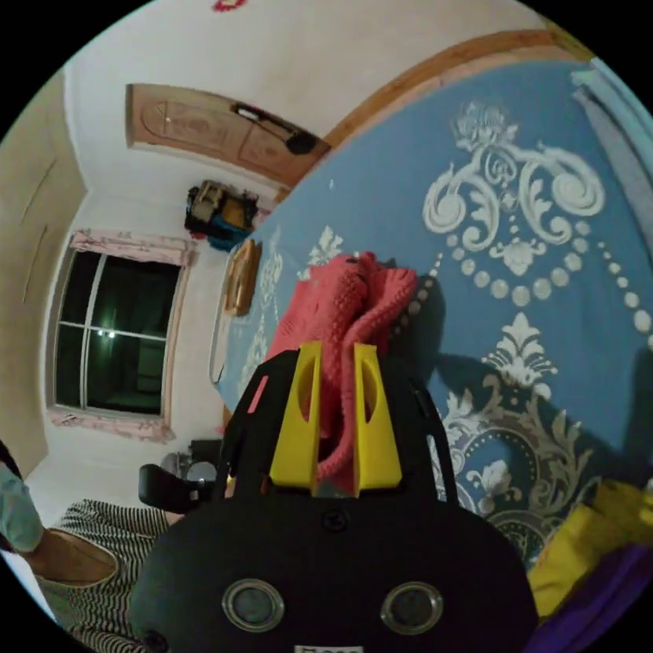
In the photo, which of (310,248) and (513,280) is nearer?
(513,280)

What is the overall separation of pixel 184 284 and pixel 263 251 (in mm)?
4421

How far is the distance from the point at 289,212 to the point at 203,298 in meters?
4.678

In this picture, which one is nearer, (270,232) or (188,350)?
(270,232)

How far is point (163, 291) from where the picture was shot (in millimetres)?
4776

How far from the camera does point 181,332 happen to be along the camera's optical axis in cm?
468.9

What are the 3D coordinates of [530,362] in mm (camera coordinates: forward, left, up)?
(240, -307, -44)

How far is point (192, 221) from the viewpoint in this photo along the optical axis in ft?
13.061

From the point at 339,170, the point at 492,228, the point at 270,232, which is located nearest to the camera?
the point at 492,228

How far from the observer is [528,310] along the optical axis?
0.841 feet

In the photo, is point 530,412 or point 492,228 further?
point 492,228

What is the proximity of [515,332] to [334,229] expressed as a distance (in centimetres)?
67.7

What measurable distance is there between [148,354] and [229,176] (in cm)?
457.2

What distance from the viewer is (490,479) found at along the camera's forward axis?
0.776 feet

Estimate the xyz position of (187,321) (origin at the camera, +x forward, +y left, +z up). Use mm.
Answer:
(4763, 3353, 190)

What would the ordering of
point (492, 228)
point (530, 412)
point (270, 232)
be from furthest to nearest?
point (270, 232) → point (492, 228) → point (530, 412)

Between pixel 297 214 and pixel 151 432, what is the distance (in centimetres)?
590.2

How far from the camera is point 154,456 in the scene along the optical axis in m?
4.013

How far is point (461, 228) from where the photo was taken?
0.377 m

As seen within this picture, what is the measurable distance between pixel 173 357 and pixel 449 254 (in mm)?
5788

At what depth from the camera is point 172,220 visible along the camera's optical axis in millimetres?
4269

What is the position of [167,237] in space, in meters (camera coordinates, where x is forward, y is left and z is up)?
(4.296, 3.745, 2.189)

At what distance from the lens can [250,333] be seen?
1465 mm
